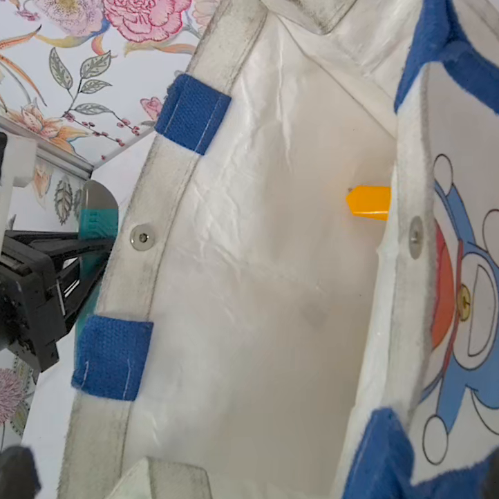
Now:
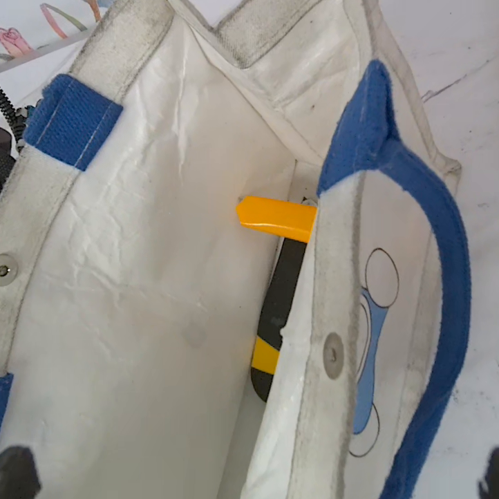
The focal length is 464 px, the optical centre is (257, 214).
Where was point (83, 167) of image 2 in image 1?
[202, 152]
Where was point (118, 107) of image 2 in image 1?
[227, 98]
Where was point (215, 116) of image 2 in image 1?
[316, 104]
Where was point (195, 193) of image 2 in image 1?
[303, 180]
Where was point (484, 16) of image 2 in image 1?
out of view
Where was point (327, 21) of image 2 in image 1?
out of view
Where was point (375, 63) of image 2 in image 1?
out of view
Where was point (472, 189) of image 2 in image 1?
out of view
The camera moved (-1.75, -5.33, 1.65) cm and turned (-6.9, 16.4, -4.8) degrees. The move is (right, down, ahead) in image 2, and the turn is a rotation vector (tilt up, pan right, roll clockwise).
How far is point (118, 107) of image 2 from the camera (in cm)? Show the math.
Same point in image 1: (227, 98)
Lens distortion: small, but non-square pixels can throw off triangulation
Depth by eye ≈ 25.1 cm
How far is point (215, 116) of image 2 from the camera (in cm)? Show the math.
Same point in image 1: (316, 104)
Lens distortion: small, but non-square pixels can throw off triangulation
Depth by eye ≈ 30.4 cm
